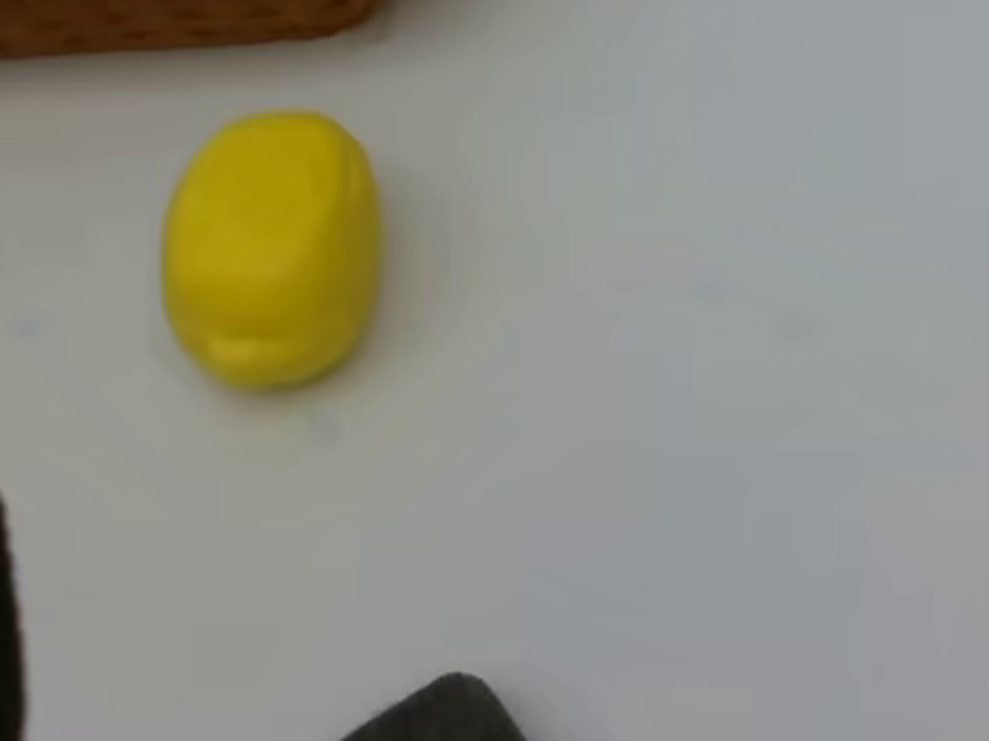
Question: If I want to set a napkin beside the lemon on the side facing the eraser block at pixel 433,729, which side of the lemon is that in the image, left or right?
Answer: right

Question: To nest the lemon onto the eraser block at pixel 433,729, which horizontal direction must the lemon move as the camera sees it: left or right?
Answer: right

